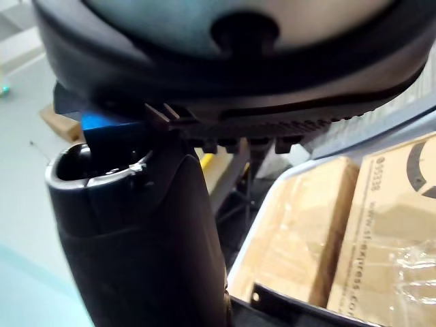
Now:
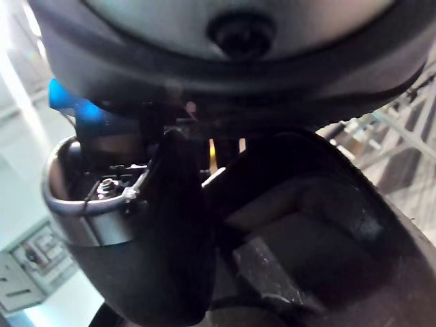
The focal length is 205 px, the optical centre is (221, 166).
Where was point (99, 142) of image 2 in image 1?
moved
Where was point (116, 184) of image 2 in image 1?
moved
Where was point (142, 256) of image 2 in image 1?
moved
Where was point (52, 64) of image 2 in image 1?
moved
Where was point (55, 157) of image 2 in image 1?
moved
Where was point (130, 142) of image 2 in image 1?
moved
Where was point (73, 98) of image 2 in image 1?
moved
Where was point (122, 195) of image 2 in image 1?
moved
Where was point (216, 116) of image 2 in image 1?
moved
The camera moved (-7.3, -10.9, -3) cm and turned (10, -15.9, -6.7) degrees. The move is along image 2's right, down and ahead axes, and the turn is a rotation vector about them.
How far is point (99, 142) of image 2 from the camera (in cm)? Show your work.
Same point in image 1: it moved, so can't triangulate
Depth by eye ≈ 6.2 cm
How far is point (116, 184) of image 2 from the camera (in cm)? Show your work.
Same point in image 1: it moved, so can't triangulate
Depth by eye ≈ 5.5 cm
